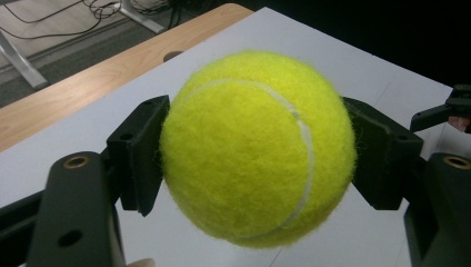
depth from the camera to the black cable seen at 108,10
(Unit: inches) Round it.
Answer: Approx. 73 inches
